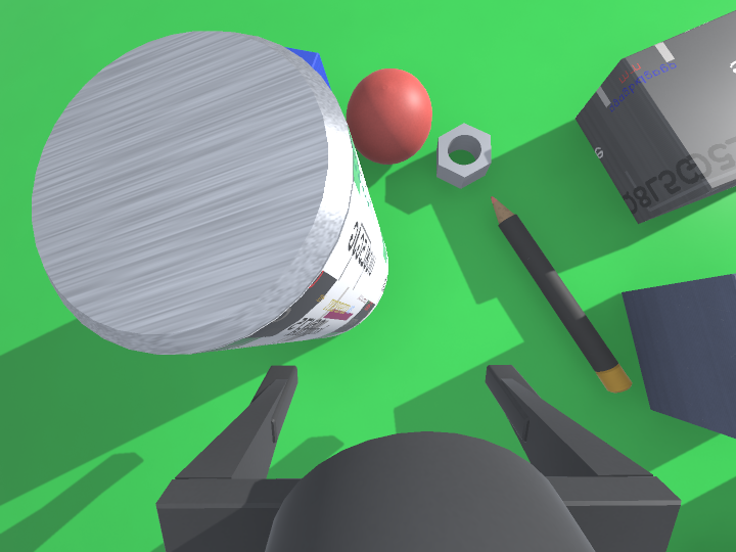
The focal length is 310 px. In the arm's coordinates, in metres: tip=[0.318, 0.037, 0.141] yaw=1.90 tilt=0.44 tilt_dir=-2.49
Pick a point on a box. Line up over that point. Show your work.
Box: pixel (669, 120)
Going straight down, the gripper lands at: (396, 362)
Offset right in the image: about 0.109 m
Offset up in the image: about 0.097 m
Image right, in the arm's axes = (cos(yaw), sin(yaw)) = (cos(1.90), sin(1.90)) = (-0.323, 0.946)
Image up, in the arm's axes = (-sin(yaw), cos(yaw)) = (-0.946, -0.323)
Move = offset right * image right + offset up * image up = 0.109 * (-0.323, 0.946) + 0.097 * (-0.946, -0.323) = (-0.127, 0.072) m
Target = tip + move = (0.318, 0.037) + (-0.127, 0.072) = (0.191, 0.109) m
Length of the move = sqrt((-0.127)^2 + 0.072^2) = 0.146 m
Lined up already (within 0.02 m)? 0.146 >= 0.02, so no
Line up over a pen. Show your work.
Pen: pixel (561, 301)
Going straight down, the gripper lands at: (396, 362)
Offset right in the image: about 0.076 m
Offset up in the image: about 0.029 m
Image right, in the arm's axes = (cos(yaw), sin(yaw)) = (cos(1.90), sin(1.90)) = (-0.323, 0.946)
Image up, in the arm's axes = (-sin(yaw), cos(yaw)) = (-0.946, -0.323)
Move = offset right * image right + offset up * image up = 0.076 * (-0.323, 0.946) + 0.029 * (-0.946, -0.323) = (-0.052, 0.063) m
Target = tip + move = (0.318, 0.037) + (-0.052, 0.063) = (0.266, 0.100) m
Length of the move = sqrt((-0.052)^2 + 0.063^2) = 0.082 m
Lined up already (within 0.02 m)? 0.082 >= 0.02, so no
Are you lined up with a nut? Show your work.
Nut: pixel (467, 143)
Going straight down, the gripper lands at: (396, 362)
Offset right in the image: about 0.039 m
Offset up in the image: about 0.112 m
Image right, in the arm's axes = (cos(yaw), sin(yaw)) = (cos(1.90), sin(1.90)) = (-0.323, 0.946)
Image up, in the arm's axes = (-sin(yaw), cos(yaw)) = (-0.946, -0.323)
Move = offset right * image right + offset up * image up = 0.039 * (-0.323, 0.946) + 0.112 * (-0.946, -0.323) = (-0.119, 0.001) m
Target = tip + move = (0.318, 0.037) + (-0.119, 0.001) = (0.199, 0.038) m
Length of the move = sqrt((-0.119)^2 + 0.001^2) = 0.119 m
Lined up (within 0.02 m)? 0.119 >= 0.02, so no
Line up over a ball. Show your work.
Ball: pixel (388, 116)
Going straight down, the gripper lands at: (396, 362)
Offset right in the image: about 0.000 m
Offset up in the image: about 0.109 m
Image right, in the arm's axes = (cos(yaw), sin(yaw)) = (cos(1.90), sin(1.90)) = (-0.323, 0.946)
Image up, in the arm's axes = (-sin(yaw), cos(yaw)) = (-0.946, -0.323)
Move = offset right * image right + offset up * image up = 0.000 * (-0.323, 0.946) + 0.109 * (-0.946, -0.323) = (-0.103, -0.035) m
Target = tip + move = (0.318, 0.037) + (-0.103, -0.035) = (0.215, 0.002) m
Length of the move = sqrt((-0.103)^2 + (-0.035)^2) = 0.109 m
Lined up already (within 0.02 m)? 0.109 >= 0.02, so no
